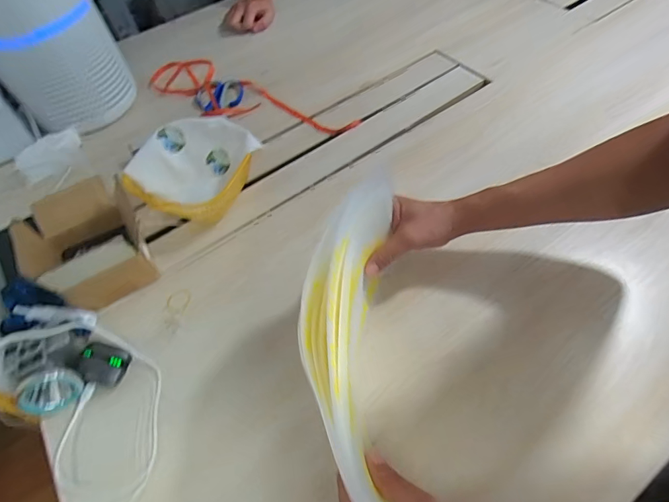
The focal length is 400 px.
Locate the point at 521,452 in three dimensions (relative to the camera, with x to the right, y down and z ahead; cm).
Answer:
(18.7, 20.1, 39.7)

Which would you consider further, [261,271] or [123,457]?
[261,271]

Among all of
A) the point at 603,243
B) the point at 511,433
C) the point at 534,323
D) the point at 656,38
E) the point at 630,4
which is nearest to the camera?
the point at 511,433

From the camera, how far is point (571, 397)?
1.387 feet

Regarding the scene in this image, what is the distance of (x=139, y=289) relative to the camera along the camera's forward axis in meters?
0.543

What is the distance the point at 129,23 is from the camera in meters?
0.939

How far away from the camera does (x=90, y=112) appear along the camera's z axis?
2.383 feet

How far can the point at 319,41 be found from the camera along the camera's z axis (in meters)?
0.896

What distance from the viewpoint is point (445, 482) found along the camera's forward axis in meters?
0.387

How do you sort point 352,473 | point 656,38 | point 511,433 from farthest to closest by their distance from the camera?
point 656,38 > point 511,433 > point 352,473

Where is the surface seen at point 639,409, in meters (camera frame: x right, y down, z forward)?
(0.315, 0.163, 0.412)

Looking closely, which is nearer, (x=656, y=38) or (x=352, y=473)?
(x=352, y=473)

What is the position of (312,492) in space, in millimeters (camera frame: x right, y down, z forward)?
(-22, 239, 395)

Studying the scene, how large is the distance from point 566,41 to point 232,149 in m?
0.676

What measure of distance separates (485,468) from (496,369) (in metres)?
0.103

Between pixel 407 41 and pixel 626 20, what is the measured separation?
439 mm

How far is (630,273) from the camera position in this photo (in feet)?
1.635

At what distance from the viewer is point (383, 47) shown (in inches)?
31.22

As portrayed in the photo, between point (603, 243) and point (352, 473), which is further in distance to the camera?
point (603, 243)

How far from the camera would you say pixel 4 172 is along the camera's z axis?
2.250 ft

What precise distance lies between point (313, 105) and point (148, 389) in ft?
1.740

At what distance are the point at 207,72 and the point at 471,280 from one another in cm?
68.2

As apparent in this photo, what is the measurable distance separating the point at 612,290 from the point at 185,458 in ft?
1.732
